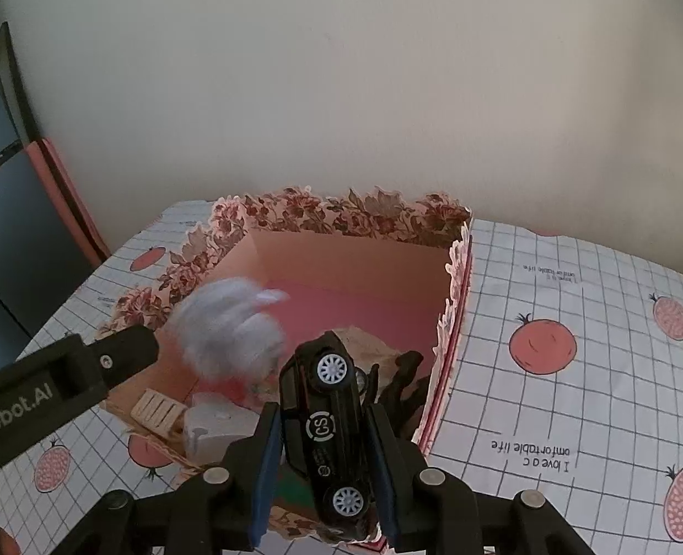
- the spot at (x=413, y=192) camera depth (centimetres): 52.9
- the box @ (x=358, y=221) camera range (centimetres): 30.3
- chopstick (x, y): Chopstick not found
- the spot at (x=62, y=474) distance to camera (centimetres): 22.2
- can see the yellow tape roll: No
